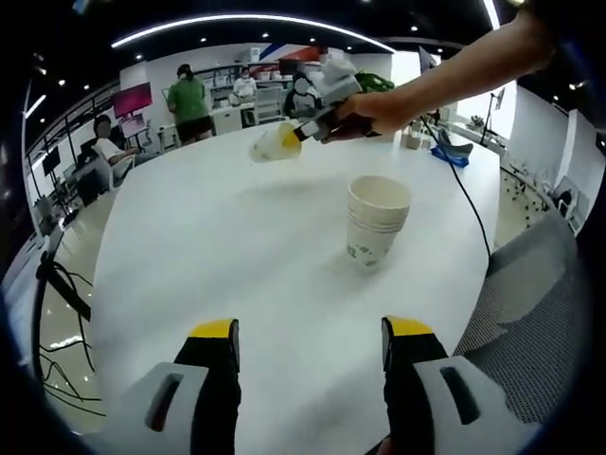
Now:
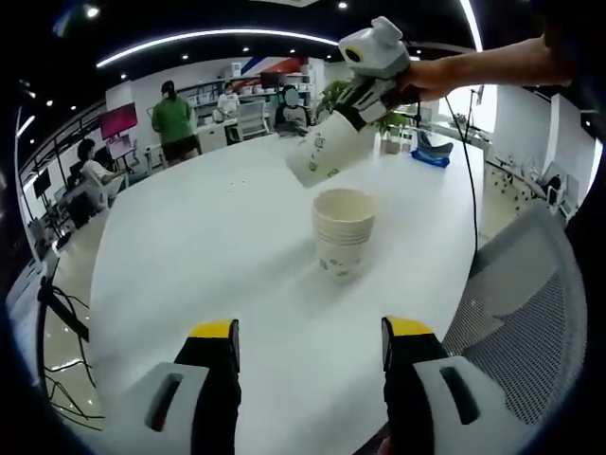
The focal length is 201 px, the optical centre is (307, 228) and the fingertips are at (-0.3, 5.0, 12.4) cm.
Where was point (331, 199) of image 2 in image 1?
[369, 184]
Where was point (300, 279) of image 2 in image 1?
[321, 266]
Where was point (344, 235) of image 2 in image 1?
[379, 222]
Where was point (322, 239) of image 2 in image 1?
[355, 224]
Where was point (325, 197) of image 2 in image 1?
[361, 182]
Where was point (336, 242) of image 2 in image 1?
[370, 229]
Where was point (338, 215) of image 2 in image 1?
[376, 201]
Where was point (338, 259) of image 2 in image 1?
[369, 247]
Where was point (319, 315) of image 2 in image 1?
[338, 304]
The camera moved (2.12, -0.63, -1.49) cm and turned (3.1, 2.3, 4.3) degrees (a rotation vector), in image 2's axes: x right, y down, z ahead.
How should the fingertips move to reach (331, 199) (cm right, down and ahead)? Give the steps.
Same point in image 1: (369, 184)
Lens distortion: too large to triangulate
Depth ≈ 25.1 cm
Right of the camera = (x - centre x) * depth / focal length = (331 - 307) * 25.1 / 201 = 3.0 cm
Down from the camera = (y - centre y) * depth / focal length = (199 - 228) * 25.1 / 201 = -3.6 cm
Offset = (right, down, depth) - fingertips = (3.0, -3.6, 25.1) - (-0.3, 5.0, 12.4) = (3.3, -8.6, 12.7) cm
If I closed now, would that point be between the fingertips? no
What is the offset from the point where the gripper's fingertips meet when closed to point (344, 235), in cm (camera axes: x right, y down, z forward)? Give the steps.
Same point in image 1: (379, 222)
Lens distortion: too large to triangulate
Depth ≈ 21.2 cm
Right of the camera = (x - centre x) * depth / focal length = (344 - 307) * 21.2 / 201 = 3.9 cm
Down from the camera = (y - centre y) * depth / focal length = (235 - 228) * 21.2 / 201 = 0.7 cm
Offset = (right, down, depth) - fingertips = (3.9, 0.7, 21.2) - (-0.3, 5.0, 12.4) = (4.2, -4.3, 8.8) cm
If I closed now, would that point be between the fingertips? no
